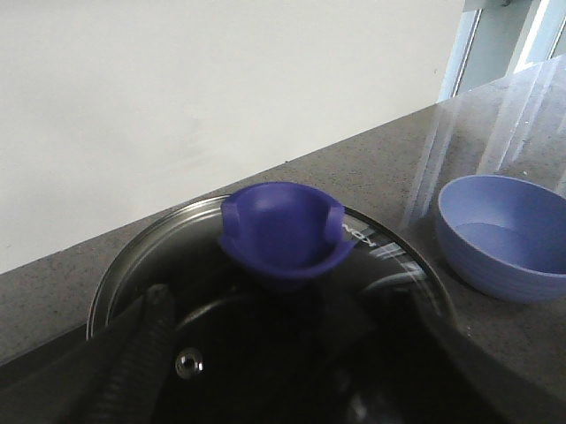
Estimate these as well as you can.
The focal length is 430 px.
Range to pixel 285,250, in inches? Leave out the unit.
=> 7.6
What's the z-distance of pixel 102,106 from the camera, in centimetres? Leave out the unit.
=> 38.2
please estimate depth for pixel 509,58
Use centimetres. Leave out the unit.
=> 160.5
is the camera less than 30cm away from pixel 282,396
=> yes
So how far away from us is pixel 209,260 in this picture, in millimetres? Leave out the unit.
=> 231
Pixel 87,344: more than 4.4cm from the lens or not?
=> yes
